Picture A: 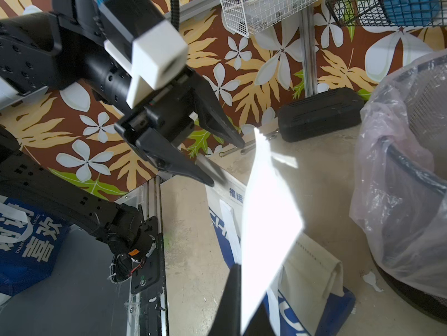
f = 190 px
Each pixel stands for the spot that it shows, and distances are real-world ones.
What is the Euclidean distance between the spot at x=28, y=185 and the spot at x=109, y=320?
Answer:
It comes to 12.6 inches.
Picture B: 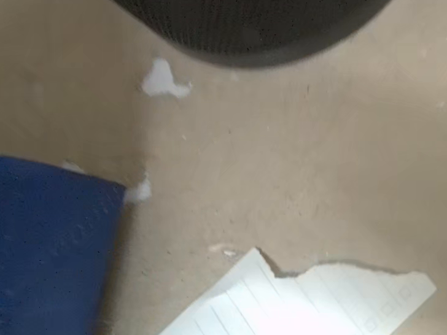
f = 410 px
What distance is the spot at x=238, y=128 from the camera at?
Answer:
That's 8.8 inches.
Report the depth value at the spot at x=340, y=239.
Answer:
7.3 inches or so.
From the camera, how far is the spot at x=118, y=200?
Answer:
About 9.0 inches from the camera.
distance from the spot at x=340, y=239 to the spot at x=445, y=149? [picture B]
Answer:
Around 2.5 inches, point to point.
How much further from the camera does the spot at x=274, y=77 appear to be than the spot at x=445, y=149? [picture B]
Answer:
Roughly 1.9 inches.
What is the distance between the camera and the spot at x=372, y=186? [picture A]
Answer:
Looks like 6.8 inches.
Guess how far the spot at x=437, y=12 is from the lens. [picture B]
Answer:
The camera is 7.4 inches from the spot at x=437, y=12.
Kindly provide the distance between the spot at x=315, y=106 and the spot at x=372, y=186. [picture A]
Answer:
Straight line: 18.8 inches.
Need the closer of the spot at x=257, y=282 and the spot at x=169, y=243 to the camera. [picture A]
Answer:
It's the spot at x=257, y=282.
